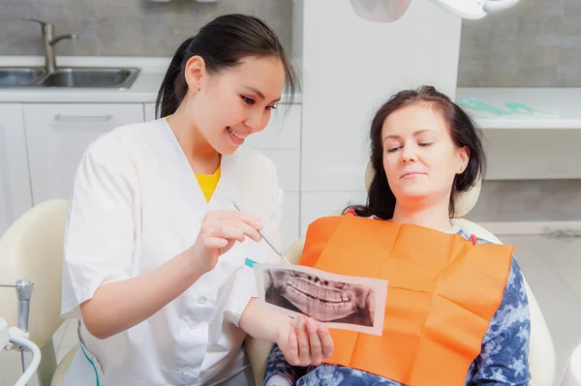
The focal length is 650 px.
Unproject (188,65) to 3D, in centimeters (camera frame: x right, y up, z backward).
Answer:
(-21, 27, -136)

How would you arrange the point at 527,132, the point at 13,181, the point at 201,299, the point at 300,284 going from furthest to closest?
the point at 527,132, the point at 13,181, the point at 201,299, the point at 300,284

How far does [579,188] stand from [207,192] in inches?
115

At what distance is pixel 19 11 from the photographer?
126 inches

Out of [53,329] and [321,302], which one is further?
[53,329]

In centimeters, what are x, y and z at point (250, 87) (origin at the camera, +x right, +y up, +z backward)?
(-8, 21, -130)

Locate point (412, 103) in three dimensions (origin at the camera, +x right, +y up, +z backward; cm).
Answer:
(30, 22, -159)

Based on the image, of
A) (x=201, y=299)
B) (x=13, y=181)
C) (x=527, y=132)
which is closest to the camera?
(x=201, y=299)

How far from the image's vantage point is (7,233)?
4.54 feet

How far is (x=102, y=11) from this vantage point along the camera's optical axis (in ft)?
10.7

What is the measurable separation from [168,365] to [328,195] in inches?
69.9

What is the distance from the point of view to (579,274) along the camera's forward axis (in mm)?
3242

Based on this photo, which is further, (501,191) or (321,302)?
(501,191)

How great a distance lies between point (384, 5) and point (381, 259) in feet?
2.18

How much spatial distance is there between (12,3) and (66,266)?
2423mm

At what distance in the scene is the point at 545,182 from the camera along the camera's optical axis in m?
3.68

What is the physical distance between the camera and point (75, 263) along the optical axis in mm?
1216

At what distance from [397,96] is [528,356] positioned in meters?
0.69

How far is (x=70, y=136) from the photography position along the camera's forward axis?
2.84 m

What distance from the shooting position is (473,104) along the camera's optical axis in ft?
10.1

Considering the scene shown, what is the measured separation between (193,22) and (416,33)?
117 cm

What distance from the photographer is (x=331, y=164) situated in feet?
9.84

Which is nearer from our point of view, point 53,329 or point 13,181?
point 53,329
